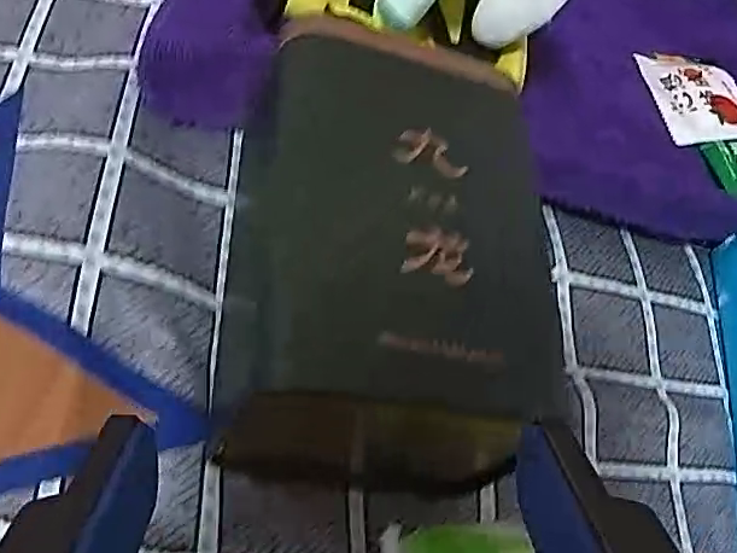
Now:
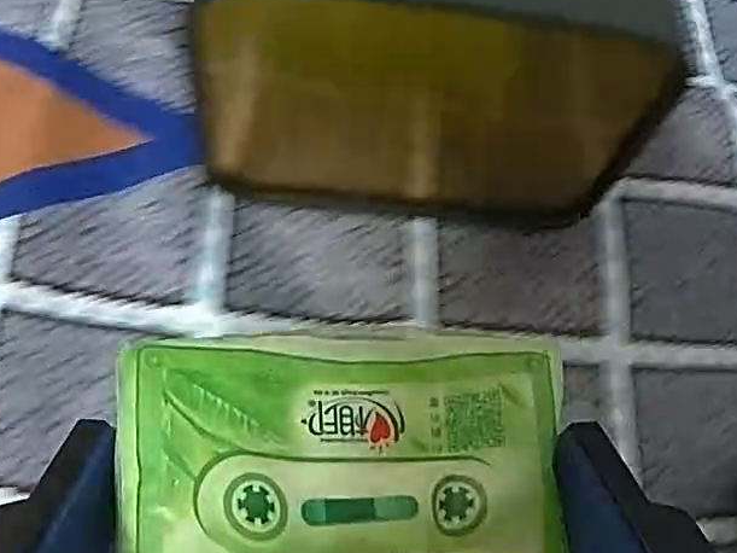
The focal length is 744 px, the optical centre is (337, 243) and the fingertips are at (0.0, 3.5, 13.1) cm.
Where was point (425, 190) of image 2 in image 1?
[359, 466]
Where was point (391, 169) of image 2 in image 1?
[338, 451]
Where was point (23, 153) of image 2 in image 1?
[59, 424]
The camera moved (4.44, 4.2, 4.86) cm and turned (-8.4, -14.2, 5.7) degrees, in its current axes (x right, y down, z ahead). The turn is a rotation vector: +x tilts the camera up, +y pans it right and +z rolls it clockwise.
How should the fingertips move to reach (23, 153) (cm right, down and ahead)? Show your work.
Same point in image 1: (59, 424)
Lens distortion: large, but it has little effect on this depth
With the camera's turn undone = (59, 424) rotated by (8.4, 14.2, -5.7) degrees = (272, 320)
Parallax in x = 272 − 23 = 249 px
Pixels from centre = 272 − 337 = -65 px
Depth = (focal length × move right − pixels from centre × move ahead) ÷ parallax = (744 × 4.44 − (-65) × 4.86) ÷ 249 = (3303.36 − (-315.9)) ÷ 249 = 3619.26 ÷ 249 = 14.5 cm
Right of the camera ≈ -6.6 cm
Down from the camera ≈ -1.9 cm
Offset = (right, down, depth) − fingertips = (-6.6, -1.9, 14.5) − (0.0, 3.5, 13.1) = (-6.6, -5.4, 1.4) cm
Would the fingertips close on that exact spot? no
